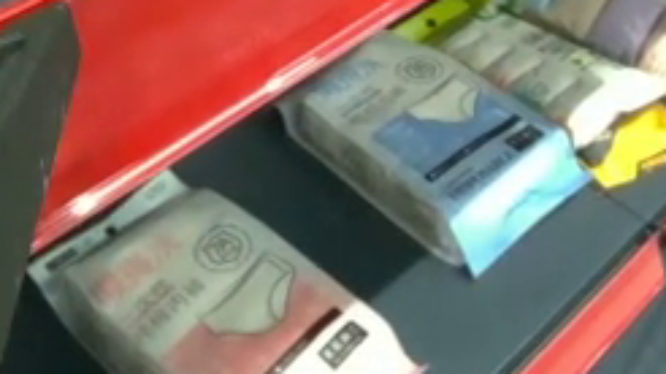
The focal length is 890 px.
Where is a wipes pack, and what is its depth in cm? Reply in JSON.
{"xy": [458, 161], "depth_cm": 61.0}
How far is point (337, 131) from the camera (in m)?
0.64
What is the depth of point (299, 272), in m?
0.55
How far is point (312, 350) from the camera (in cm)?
51.7
